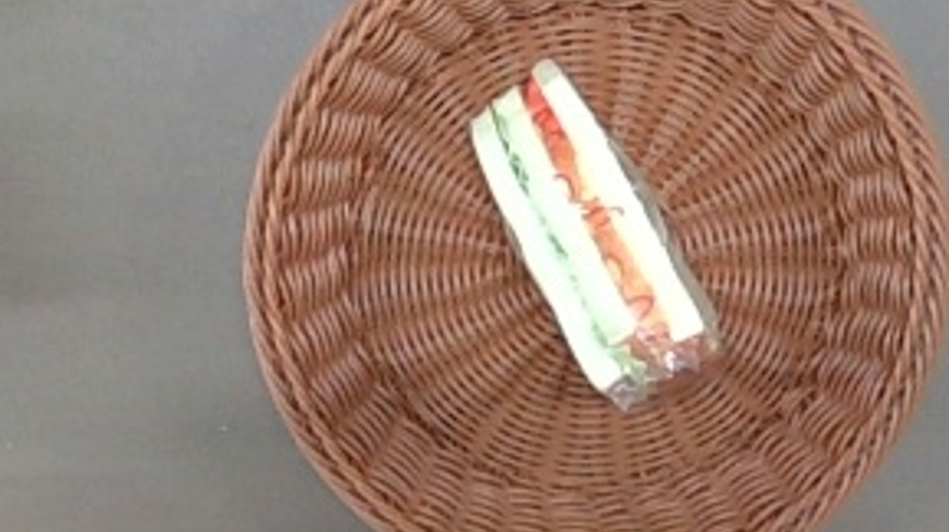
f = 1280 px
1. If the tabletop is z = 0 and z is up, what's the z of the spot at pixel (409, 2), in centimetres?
5.1 cm
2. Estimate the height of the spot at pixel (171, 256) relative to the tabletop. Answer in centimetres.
0.0 cm
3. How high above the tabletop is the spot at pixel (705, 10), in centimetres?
2.5 cm
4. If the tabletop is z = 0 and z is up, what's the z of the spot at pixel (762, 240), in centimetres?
1.6 cm
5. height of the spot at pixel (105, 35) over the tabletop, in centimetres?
0.0 cm
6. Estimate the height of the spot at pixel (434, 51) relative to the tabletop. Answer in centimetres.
1.9 cm
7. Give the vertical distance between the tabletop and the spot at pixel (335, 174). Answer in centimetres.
2.8 cm
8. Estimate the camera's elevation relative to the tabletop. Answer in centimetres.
58.6 cm
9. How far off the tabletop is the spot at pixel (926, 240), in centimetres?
6.0 cm
